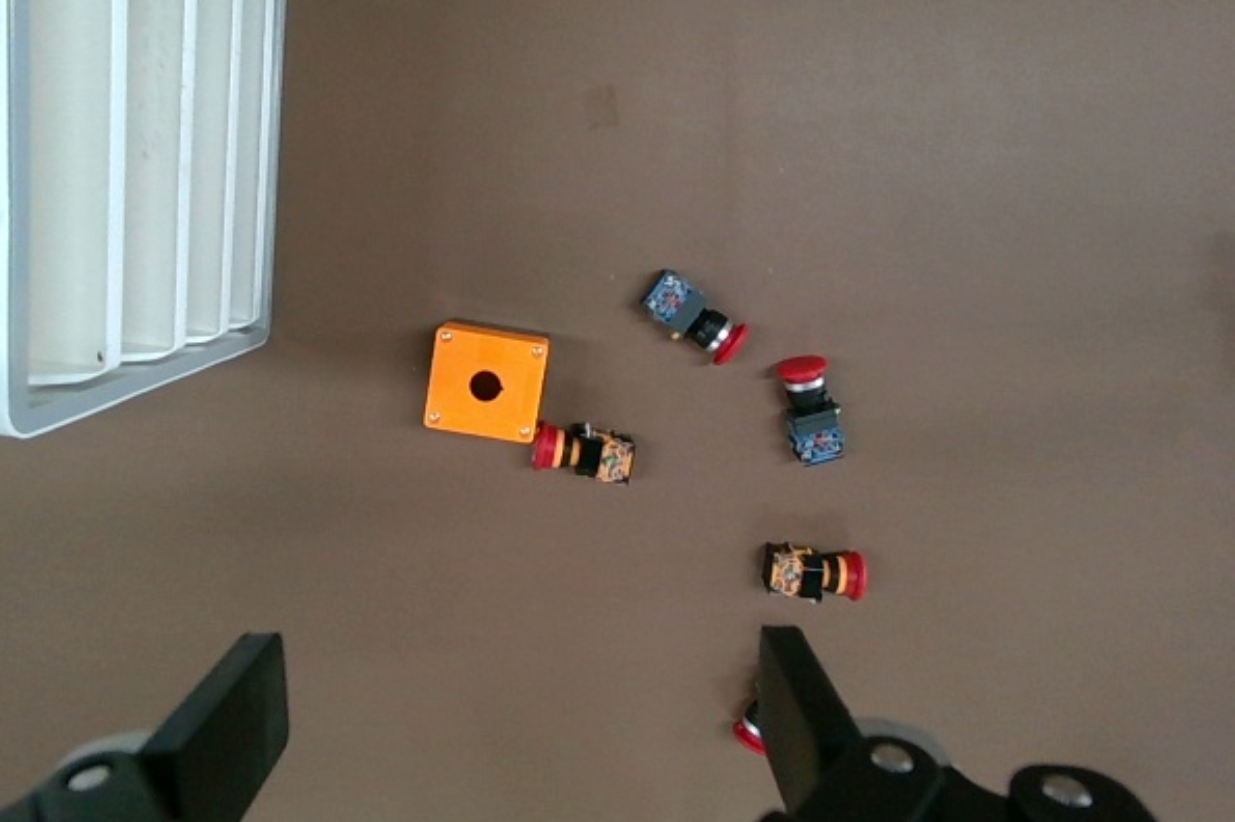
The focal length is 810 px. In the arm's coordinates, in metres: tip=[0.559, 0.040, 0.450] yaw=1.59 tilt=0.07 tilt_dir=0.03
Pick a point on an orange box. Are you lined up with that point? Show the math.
Orange box: at (484, 380)
Where the gripper would land: (563, 331)
Offset right in the picture: about -0.054 m
Offset up in the picture: about -0.025 m
Picture right, in the arm's axes = (cos(yaw), sin(yaw)) = (cos(1.59), sin(1.59)) = (-0.019, 1.000)
Picture up, in the arm's axes = (-sin(yaw), cos(yaw)) = (-1.000, -0.019)
Move = offset right * picture right + offset up * picture up = -0.054 * (-0.019, 1.000) + (-0.025) * (-1.000, -0.019) = (0.026, -0.054) m
New position = tip + move = (0.559, 0.040) + (0.026, -0.054) = (0.585, -0.014) m
Length of the move = sqrt(0.026^2 + (-0.054)^2) = 0.060 m
Lined up (within 0.02 m)? 0.060 >= 0.02, so no
